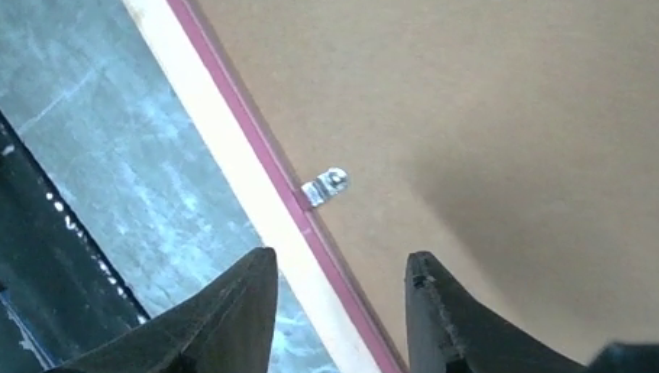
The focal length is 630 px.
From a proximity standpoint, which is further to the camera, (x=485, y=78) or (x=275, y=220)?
(x=275, y=220)

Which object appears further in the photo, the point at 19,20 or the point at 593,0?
the point at 19,20

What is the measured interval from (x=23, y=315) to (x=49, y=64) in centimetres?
12.2

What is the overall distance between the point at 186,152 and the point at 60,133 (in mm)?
59

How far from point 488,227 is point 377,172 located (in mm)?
39

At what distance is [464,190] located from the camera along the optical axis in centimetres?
19.0

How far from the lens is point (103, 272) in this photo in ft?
0.89

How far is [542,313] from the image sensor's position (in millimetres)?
195

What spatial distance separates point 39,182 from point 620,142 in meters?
0.23

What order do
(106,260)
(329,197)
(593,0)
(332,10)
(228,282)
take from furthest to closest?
(106,260) → (329,197) → (332,10) → (593,0) → (228,282)

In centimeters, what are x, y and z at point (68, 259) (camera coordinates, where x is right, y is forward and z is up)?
(-11.2, 27.7, -3.2)

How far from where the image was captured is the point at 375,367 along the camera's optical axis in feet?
0.69

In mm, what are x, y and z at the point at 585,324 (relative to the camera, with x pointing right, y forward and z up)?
(80, 191, -43)

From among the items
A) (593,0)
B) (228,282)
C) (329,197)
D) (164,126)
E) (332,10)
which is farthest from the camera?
(164,126)

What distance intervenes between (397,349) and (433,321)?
0.12 meters

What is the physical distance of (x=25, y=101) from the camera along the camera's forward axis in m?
0.26

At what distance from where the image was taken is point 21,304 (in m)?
0.29

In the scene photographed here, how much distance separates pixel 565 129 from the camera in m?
0.17

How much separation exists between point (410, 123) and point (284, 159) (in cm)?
4.4

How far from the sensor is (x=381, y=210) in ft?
0.67

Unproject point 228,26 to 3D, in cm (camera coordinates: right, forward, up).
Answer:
(-3.2, 20.0, 5.1)

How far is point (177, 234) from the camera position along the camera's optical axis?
0.823 ft

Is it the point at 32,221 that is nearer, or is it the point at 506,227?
the point at 506,227
